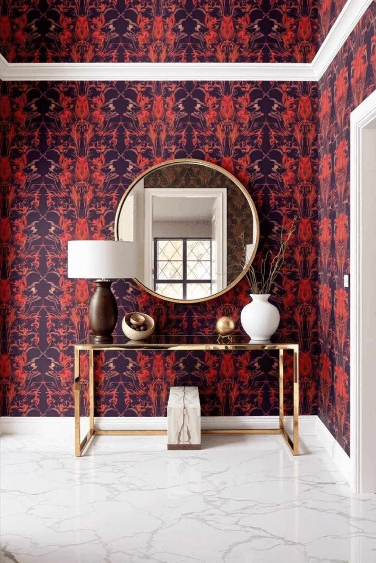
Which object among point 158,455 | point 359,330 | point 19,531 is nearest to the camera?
point 19,531

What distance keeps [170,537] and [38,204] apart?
2.37 metres

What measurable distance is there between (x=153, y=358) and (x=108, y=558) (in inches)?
65.8

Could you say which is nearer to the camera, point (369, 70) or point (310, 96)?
point (369, 70)

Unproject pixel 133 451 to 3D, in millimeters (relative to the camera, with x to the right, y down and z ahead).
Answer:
(-344, 1088, 3219)

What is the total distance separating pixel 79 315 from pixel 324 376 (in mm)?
1738

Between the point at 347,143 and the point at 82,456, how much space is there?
244cm

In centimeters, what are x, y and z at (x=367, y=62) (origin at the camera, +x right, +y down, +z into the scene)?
(88, -107, 247)

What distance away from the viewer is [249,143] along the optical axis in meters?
3.54

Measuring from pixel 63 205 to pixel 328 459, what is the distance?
7.97ft

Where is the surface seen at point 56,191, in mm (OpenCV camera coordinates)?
(-926, -633, 3553)

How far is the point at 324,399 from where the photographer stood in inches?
134

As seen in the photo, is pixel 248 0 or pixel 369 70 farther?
pixel 248 0

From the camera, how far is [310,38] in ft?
11.5

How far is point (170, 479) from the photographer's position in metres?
2.78

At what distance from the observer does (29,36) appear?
3506 millimetres

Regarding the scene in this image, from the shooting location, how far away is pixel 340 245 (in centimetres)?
298

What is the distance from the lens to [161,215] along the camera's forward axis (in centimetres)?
347

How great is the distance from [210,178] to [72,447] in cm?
204

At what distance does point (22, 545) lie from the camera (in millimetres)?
2123

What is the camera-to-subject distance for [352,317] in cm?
269

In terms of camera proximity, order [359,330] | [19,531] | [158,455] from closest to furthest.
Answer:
[19,531] → [359,330] → [158,455]

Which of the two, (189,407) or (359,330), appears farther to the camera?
(189,407)
